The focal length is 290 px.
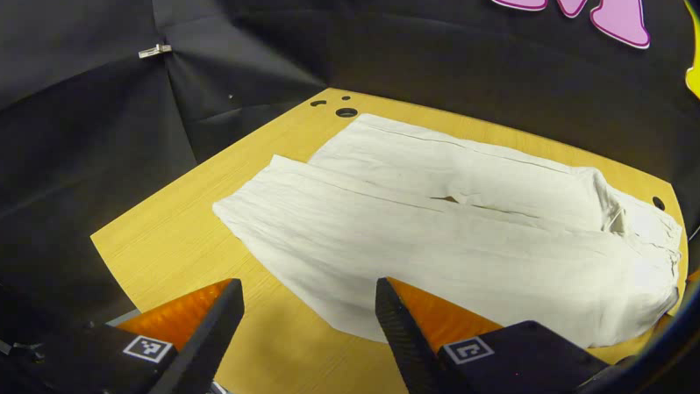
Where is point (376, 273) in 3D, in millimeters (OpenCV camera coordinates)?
(31, 97, 303)

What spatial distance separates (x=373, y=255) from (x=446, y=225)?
0.358ft

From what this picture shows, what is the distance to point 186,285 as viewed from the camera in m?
0.28

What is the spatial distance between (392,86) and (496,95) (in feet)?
0.83

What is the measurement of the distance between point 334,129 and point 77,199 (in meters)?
0.76

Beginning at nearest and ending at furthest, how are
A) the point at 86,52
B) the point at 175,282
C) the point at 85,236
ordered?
the point at 175,282 → the point at 86,52 → the point at 85,236

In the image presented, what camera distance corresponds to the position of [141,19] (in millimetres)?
445

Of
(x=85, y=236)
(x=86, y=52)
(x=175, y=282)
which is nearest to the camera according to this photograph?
(x=175, y=282)

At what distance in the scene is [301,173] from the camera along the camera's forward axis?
0.44m

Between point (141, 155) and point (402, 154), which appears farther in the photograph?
point (141, 155)

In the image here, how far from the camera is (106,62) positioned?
432 mm

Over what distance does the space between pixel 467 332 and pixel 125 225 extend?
18.41 inches

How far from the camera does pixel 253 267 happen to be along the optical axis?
0.31 meters

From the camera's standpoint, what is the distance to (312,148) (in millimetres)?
501

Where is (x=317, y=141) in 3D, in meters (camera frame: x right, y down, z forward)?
(-0.060, -0.119, 0.520)

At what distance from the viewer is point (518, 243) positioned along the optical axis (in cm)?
32.5

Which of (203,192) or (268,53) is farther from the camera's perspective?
(268,53)

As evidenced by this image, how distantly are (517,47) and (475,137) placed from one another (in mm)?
230

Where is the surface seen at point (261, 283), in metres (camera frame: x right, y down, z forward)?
(-0.095, 0.114, 0.293)

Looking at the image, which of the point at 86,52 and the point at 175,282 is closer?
the point at 175,282

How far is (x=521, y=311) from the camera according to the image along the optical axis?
25.2cm

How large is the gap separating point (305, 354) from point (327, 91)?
27.37 inches

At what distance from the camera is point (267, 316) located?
26.4 cm
